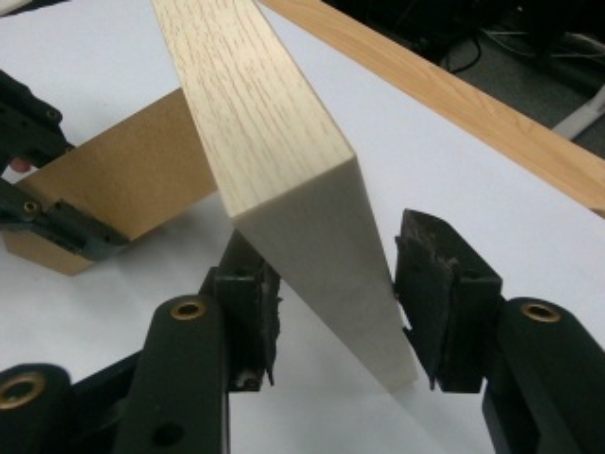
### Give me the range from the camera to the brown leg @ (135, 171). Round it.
~20cm

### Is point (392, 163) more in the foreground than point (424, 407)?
no

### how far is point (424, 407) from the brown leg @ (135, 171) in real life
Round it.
~19cm

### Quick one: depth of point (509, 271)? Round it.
~28cm

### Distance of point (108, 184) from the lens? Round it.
~20cm

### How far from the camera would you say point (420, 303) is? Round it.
~9cm

